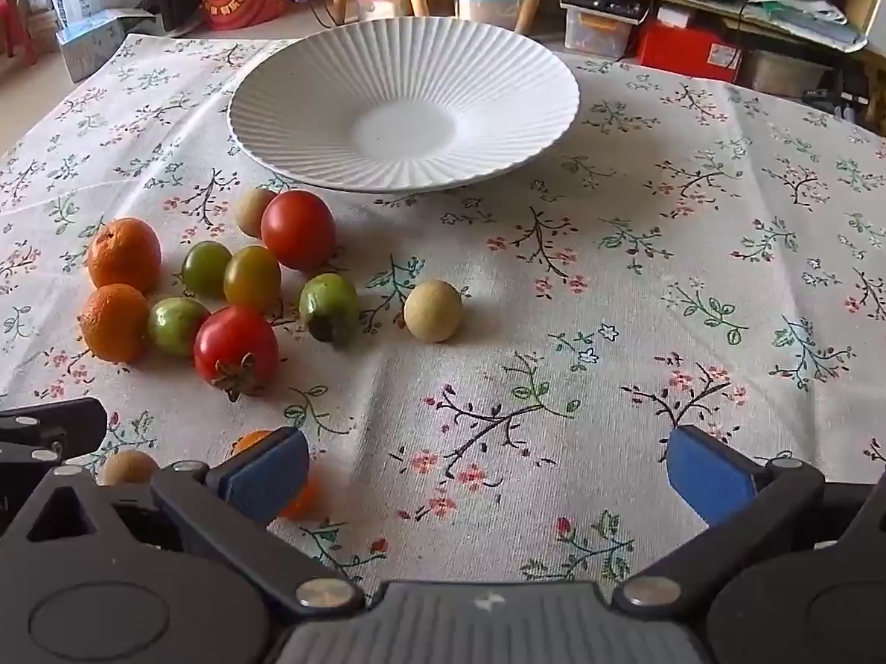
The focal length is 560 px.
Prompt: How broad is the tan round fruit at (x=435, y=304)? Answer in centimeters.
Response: Roughly 2.5 centimeters.

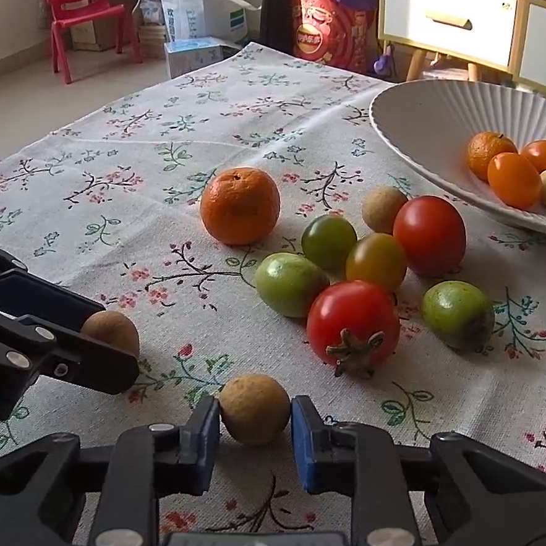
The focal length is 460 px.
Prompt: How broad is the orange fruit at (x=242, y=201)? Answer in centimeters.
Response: Roughly 4.0 centimeters.

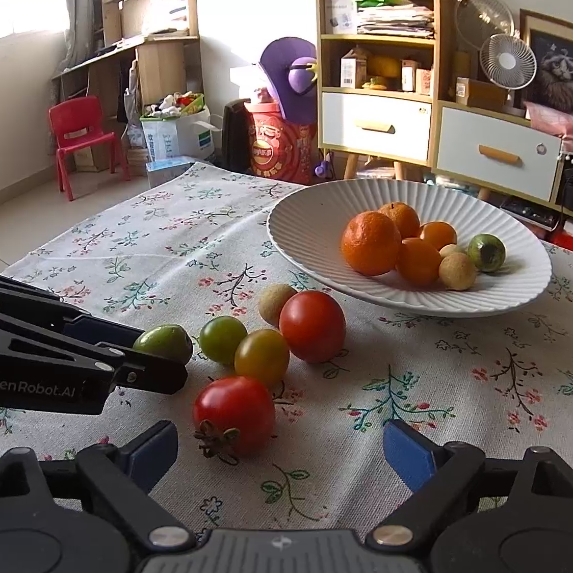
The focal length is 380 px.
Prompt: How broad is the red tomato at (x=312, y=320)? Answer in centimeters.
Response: Roughly 3.3 centimeters.

